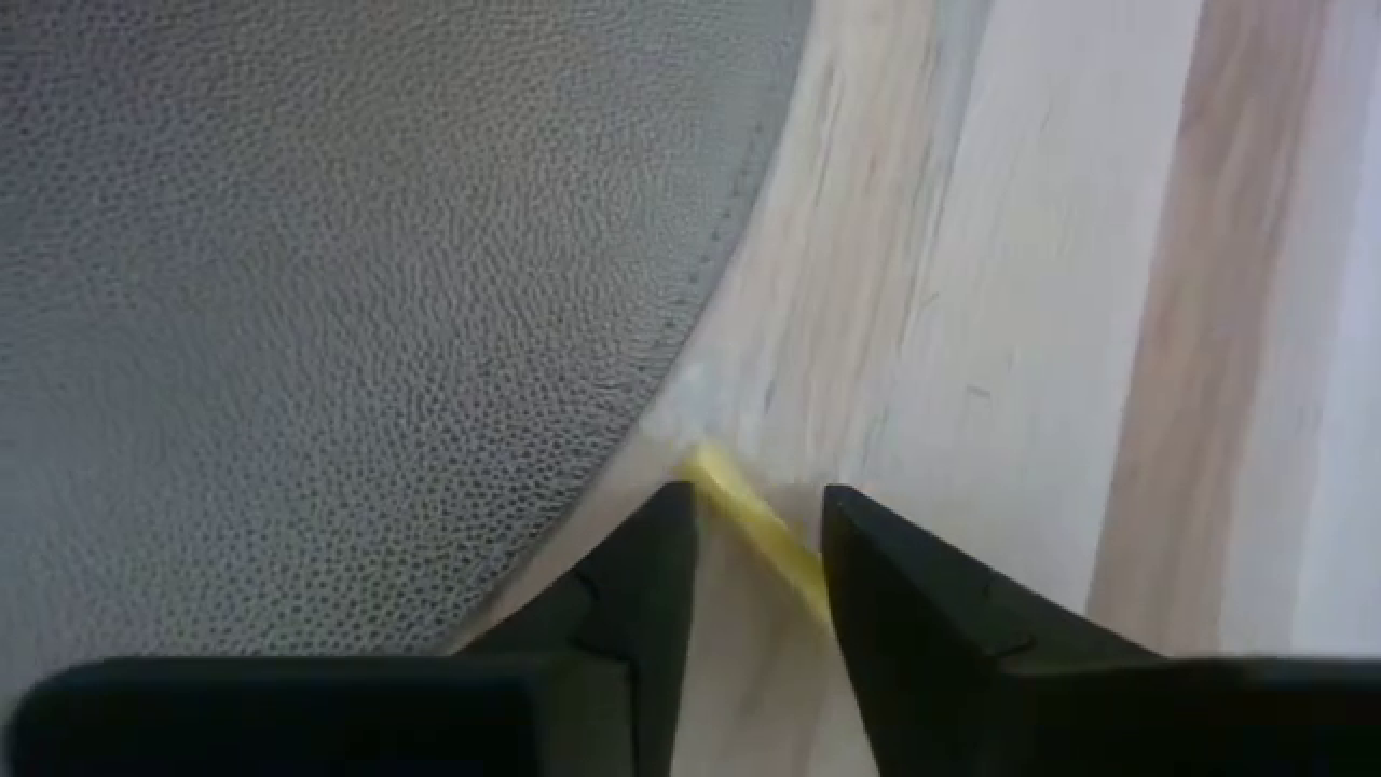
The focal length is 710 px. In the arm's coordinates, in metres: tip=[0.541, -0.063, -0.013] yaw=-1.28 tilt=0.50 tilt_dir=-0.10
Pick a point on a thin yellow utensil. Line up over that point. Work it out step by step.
Thin yellow utensil: at (745, 519)
Going straight down, the gripper lands at: (754, 511)
Offset right in the picture ~ -0.001 m
Offset up in the picture ~ -0.001 m
Picture right, in the arm's axes = (cos(yaw), sin(yaw)) = (cos(-1.28), sin(-1.28)) = (0.287, -0.958)
Picture up, in the arm's axes = (-sin(yaw), cos(yaw)) = (0.958, 0.287)
Move = offset right * picture right + offset up * picture up = -0.001 * (0.287, -0.958) + (-0.001) * (0.958, 0.287) = (-0.001, 0.001) m
Target = tip + move = (0.541, -0.063) + (-0.001, 0.001) = (0.540, -0.062) m
Distance to move = sqrt((-0.001)**2 + 0.001**2) = 0.001 m
Lined up already (within 0.02 m)? 0.001 < 0.02, so yes
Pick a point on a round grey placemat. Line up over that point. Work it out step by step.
Round grey placemat: at (326, 283)
Going straight down, the gripper lands at: (754, 511)
Offset right in the picture ~ -0.066 m
Offset up in the picture ~ 0.034 m
Picture right, in the arm's axes = (cos(yaw), sin(yaw)) = (cos(-1.28), sin(-1.28)) = (0.287, -0.958)
Picture up, in the arm's axes = (-sin(yaw), cos(yaw)) = (0.958, 0.287)
Move = offset right * picture right + offset up * picture up = -0.066 * (0.287, -0.958) + 0.034 * (0.958, 0.287) = (0.014, 0.073) m
Target = tip + move = (0.541, -0.063) + (0.014, 0.073) = (0.555, 0.010) m
Distance to move = sqrt(0.014**2 + 0.073**2) = 0.074 m
Lined up already (within 0.02 m)? 0.074 >= 0.02, so no
